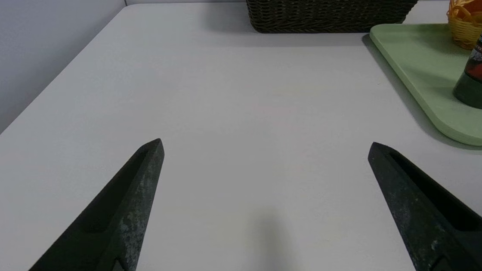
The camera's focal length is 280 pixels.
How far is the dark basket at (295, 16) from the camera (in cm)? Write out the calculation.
Real size ≈ 23.3 cm
Edge pixels: (249, 16), (405, 16)
Apparent size = 405 − 249 = 156 px
Depth = focal length × real size ÷ apparent size = 280 × 23.3 ÷ 156 = 41.8 cm
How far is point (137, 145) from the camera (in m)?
0.26
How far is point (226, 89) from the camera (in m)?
0.33
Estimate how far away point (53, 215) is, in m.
0.21
